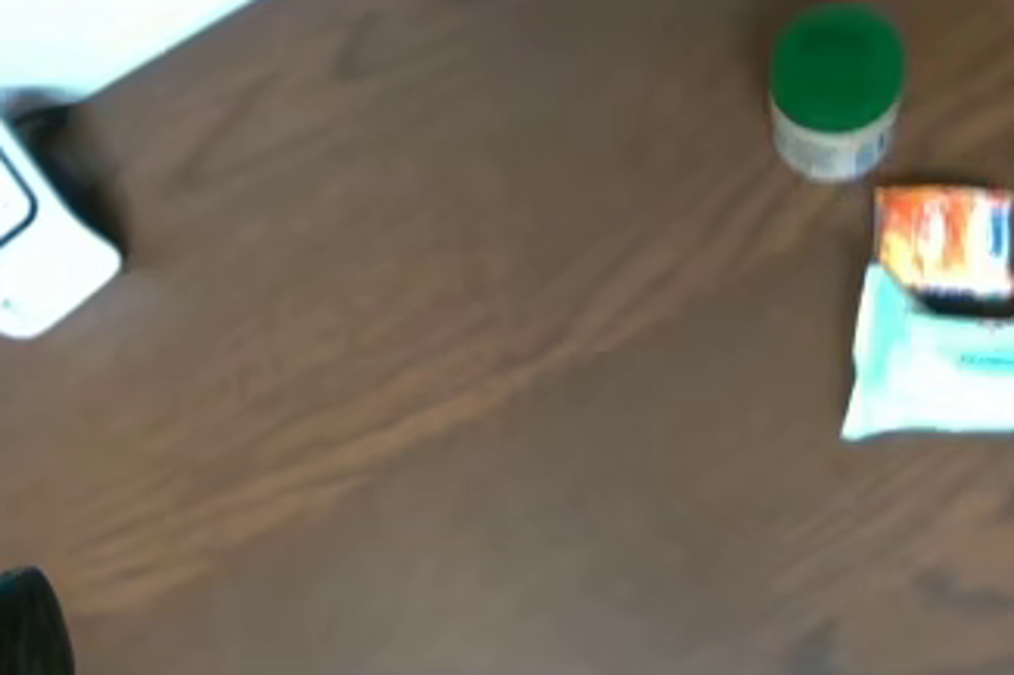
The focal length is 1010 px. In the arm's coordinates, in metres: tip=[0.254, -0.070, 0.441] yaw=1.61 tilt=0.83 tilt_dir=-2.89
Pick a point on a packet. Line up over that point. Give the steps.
Packet: at (953, 374)
Where the gripper would land: (761, 656)
Error right in the picture ≈ 0.103 m
Error up in the picture ≈ 0.130 m
Picture right, in the arm's axes = (cos(yaw), sin(yaw)) = (cos(1.61), sin(1.61)) = (-0.039, 0.999)
Picture up, in the arm's axes = (-sin(yaw), cos(yaw)) = (-0.999, -0.039)
Move = error right × picture right + error up × picture up = 0.103 × (-0.039, 0.999) + 0.130 × (-0.999, -0.039) = (-0.134, 0.098) m
Target = tip + move = (0.254, -0.070) + (-0.134, 0.098) = (0.120, 0.028) m
Distance to move = √((-0.134)² + 0.098²) = 0.166 m
Lined up to begin with (within 0.02 m)? 0.166 ≥ 0.02, so no
